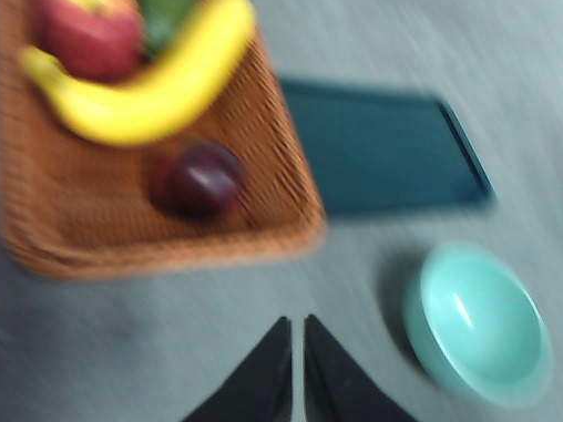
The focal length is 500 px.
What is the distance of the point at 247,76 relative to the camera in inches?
16.47

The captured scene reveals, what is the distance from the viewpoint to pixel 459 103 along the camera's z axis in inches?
24.76

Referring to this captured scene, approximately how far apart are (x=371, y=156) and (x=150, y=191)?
0.234m

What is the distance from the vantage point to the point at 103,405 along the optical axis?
11.69 inches

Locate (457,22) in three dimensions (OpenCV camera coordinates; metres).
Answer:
(0.260, -0.279, 0.738)

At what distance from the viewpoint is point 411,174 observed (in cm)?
51.6

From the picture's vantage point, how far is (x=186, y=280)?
1.168 feet

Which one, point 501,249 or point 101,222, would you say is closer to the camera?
point 101,222

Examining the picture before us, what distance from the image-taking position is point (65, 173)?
1.139 ft

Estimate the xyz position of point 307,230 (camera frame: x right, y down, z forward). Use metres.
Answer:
(0.018, 0.014, 0.340)

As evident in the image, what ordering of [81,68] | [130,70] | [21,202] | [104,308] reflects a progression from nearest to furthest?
[21,202], [104,308], [81,68], [130,70]

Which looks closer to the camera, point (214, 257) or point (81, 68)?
point (214, 257)

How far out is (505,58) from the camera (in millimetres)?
749

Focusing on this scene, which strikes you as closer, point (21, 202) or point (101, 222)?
point (21, 202)

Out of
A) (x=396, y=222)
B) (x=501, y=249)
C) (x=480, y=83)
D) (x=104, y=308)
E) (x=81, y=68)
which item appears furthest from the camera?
(x=480, y=83)

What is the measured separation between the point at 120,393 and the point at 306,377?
229mm

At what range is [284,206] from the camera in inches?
14.54

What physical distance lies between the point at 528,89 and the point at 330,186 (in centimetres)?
44.5

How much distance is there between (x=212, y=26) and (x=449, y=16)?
478mm

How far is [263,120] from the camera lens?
398 mm

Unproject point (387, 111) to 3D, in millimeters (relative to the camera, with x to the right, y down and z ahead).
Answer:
(117, -110, 552)

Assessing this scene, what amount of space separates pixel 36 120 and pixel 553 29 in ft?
2.929

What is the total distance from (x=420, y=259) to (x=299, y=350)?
16.3 cm
